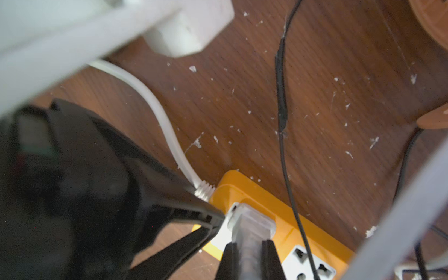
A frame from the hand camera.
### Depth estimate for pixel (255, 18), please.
13.5 cm.

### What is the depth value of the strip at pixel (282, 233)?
11.5 cm.

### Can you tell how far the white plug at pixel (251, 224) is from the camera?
10.2 cm.

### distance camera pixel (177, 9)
5.7 cm.

